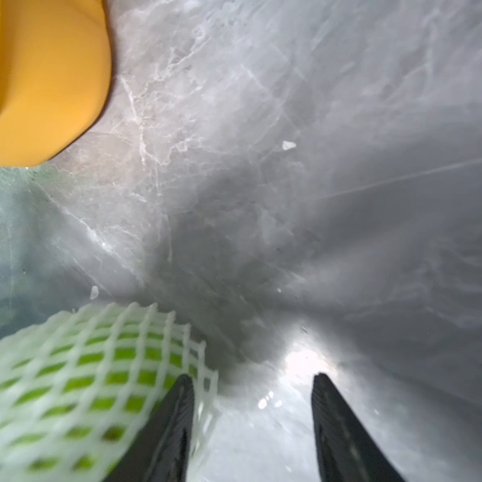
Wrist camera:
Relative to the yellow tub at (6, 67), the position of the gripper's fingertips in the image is lower.
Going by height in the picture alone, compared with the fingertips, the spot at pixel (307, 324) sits higher.
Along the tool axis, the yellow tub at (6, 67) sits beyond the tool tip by 0.082 meters.
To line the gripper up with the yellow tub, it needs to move 0.113 meters left.
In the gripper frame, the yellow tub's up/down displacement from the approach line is 0.097 meters up.
